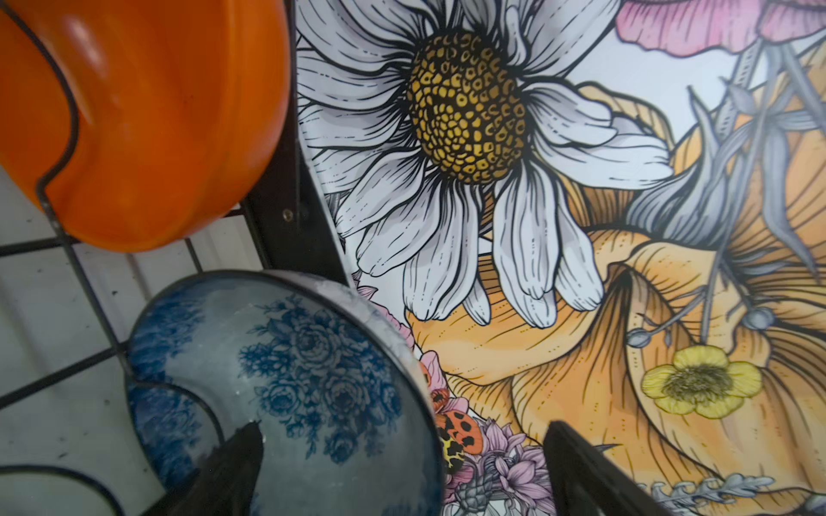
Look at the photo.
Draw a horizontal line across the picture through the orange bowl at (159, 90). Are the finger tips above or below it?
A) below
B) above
A
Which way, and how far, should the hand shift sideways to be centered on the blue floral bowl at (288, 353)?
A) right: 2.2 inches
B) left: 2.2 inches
B
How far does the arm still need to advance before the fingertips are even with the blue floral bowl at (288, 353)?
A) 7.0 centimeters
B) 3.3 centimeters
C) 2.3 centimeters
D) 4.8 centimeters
D
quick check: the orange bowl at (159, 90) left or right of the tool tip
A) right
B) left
B
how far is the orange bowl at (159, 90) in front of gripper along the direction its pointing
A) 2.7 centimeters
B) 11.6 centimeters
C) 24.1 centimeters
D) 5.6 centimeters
D
